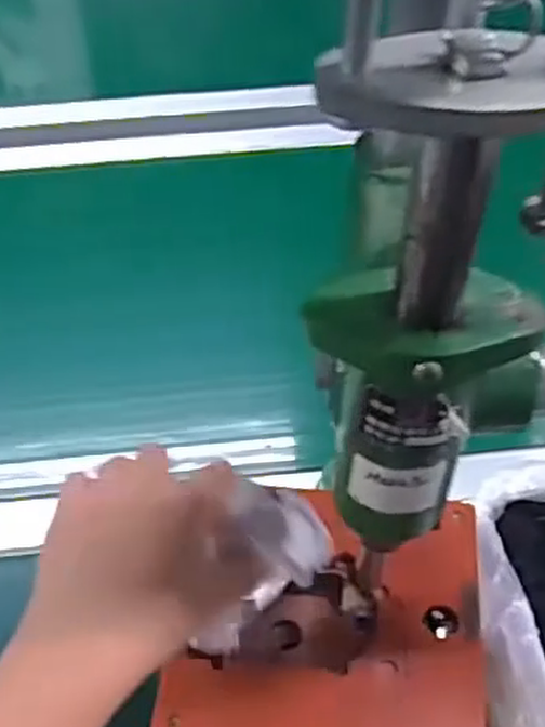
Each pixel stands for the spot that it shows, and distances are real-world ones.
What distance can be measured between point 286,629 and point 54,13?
144.4cm

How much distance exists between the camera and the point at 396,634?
0.395 meters

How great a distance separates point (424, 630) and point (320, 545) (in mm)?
67

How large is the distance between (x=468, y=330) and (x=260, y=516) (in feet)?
0.524

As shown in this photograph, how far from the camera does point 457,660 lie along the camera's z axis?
383mm

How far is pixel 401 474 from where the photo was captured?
0.291m

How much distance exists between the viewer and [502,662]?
396mm

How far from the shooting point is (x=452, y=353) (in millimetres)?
256

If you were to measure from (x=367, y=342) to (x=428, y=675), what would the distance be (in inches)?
7.78

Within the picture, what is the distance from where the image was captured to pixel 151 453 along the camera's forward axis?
0.379m

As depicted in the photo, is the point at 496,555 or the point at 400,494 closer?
the point at 400,494

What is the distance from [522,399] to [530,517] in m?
0.207

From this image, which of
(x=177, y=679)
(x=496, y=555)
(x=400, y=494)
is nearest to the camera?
(x=400, y=494)

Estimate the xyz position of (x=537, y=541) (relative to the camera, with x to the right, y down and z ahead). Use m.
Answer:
(0.152, 0.103, 0.470)

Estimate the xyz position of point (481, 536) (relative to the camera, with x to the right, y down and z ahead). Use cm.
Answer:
(11.4, 9.5, 44.7)

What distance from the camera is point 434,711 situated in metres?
0.366

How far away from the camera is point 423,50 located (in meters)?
0.210

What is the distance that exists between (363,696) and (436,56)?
0.918 feet

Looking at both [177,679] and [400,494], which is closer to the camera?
[400,494]

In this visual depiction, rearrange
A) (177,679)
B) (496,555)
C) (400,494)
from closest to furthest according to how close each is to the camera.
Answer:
(400,494) < (177,679) < (496,555)

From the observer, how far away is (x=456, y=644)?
1.280 feet

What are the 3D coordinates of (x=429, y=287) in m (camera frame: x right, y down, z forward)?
(0.046, -0.021, 0.250)
